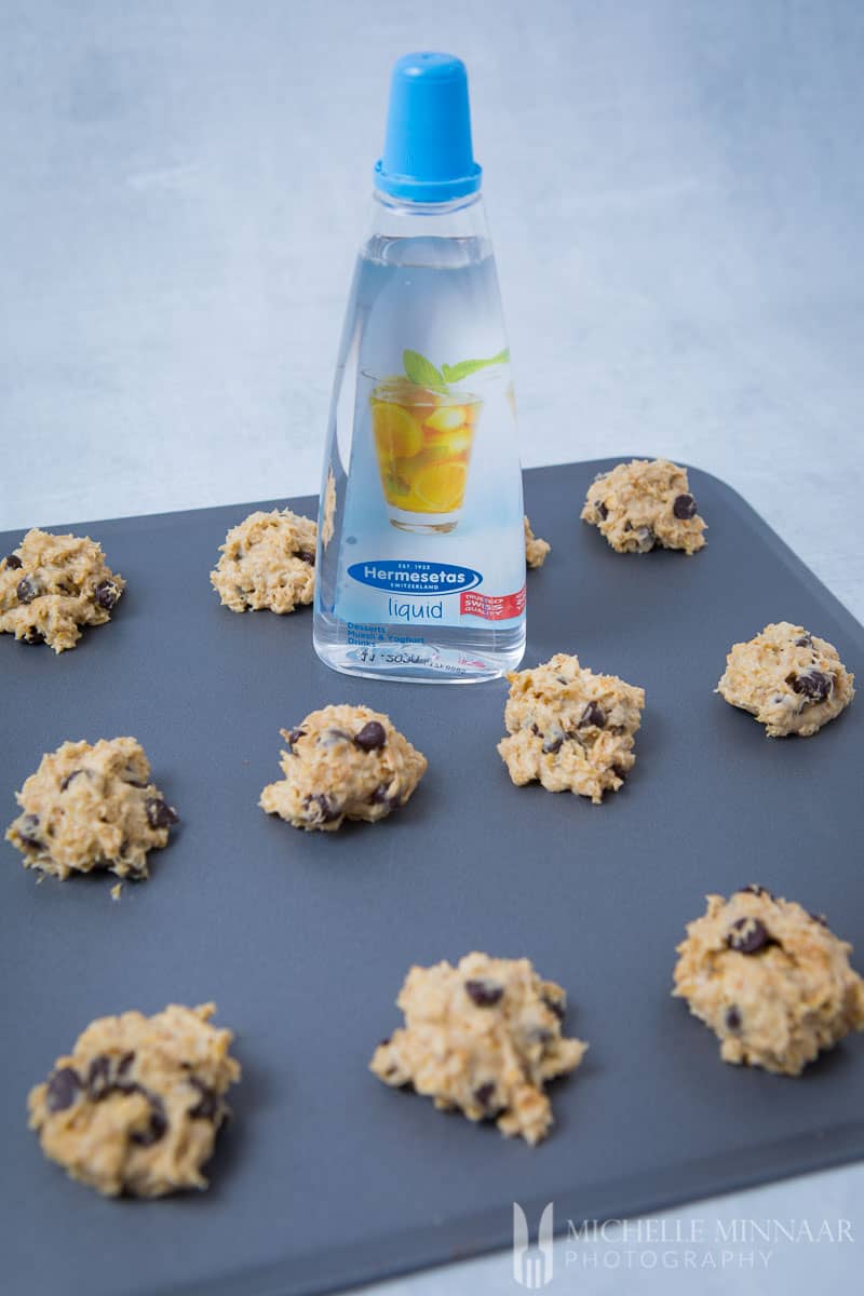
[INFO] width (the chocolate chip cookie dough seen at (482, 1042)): 4.2 centimetres.
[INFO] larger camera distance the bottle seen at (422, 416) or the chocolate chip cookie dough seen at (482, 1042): The bottle.
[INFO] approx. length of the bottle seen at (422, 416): 17.2 centimetres.
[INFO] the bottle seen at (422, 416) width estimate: 5.0 centimetres.
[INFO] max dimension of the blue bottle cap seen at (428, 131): 3.8 centimetres.
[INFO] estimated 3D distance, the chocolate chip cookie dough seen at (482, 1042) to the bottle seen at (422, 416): 18.1 centimetres.
